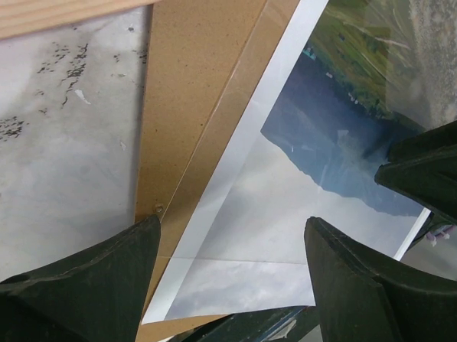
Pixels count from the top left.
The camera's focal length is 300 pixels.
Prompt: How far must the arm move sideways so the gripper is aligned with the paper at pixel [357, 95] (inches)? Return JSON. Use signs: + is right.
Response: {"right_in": 3.1}

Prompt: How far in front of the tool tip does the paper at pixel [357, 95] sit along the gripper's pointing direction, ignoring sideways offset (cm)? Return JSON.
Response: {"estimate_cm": 8.7}

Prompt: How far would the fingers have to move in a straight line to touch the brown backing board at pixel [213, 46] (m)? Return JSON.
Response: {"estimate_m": 0.083}

